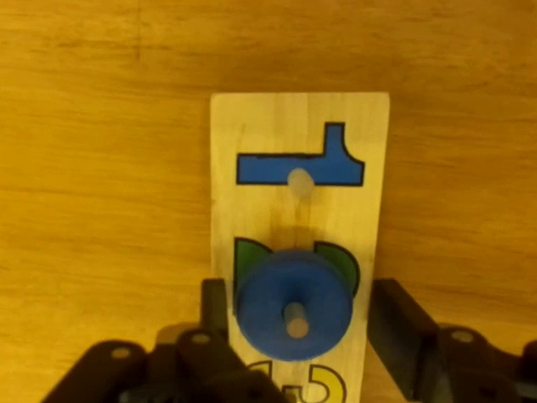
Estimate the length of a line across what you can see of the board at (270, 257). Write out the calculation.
True size ≈ 5.5 cm
Edge pixels: (212, 257), (373, 257)
Size in pixels = 373 − 212 = 161 px
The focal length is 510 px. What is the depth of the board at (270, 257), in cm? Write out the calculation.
Depth = focal length × true size / size in pixels = 510 × 5.5 / 161 = 17.4 cm
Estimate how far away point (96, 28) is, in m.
0.164
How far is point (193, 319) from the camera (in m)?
0.194
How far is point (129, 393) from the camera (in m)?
0.107
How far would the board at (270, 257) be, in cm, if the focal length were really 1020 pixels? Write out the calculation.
Depth = focal length × true size / size in pixels = 1020 × 5.5 / 161 = 34.8 cm
